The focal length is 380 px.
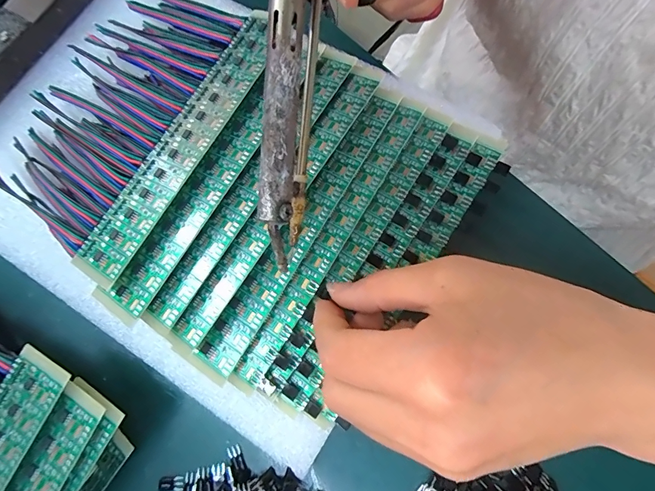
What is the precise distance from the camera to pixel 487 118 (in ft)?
1.073

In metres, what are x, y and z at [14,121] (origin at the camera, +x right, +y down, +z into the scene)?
(-0.195, -0.078, 0.236)

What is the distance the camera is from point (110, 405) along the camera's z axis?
166mm

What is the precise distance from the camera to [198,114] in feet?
0.633

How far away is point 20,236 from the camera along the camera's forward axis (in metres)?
0.217

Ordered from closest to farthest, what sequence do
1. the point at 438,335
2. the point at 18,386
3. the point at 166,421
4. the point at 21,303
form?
the point at 438,335 < the point at 18,386 < the point at 166,421 < the point at 21,303

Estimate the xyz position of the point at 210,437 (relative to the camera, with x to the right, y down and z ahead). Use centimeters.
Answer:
(-5.9, 9.7, 19.2)

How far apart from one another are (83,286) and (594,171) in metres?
0.330

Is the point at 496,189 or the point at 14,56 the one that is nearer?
the point at 496,189

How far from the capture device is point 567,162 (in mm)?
275

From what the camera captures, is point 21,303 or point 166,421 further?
point 21,303

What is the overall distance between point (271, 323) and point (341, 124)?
0.342 feet

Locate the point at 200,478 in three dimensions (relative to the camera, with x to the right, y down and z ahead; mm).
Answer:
(-62, 114, 186)

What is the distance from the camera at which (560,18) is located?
8.14 inches

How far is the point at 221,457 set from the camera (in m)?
0.188

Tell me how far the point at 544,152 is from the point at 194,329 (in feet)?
0.892

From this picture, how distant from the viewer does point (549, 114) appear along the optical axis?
254 mm

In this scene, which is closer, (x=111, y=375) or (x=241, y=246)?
(x=241, y=246)

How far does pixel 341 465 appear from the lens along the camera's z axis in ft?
0.598

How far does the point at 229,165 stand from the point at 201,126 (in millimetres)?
27

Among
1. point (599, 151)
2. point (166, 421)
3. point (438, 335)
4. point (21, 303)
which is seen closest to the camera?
point (438, 335)

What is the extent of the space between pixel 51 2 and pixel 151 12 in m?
0.059

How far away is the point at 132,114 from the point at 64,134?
41 mm
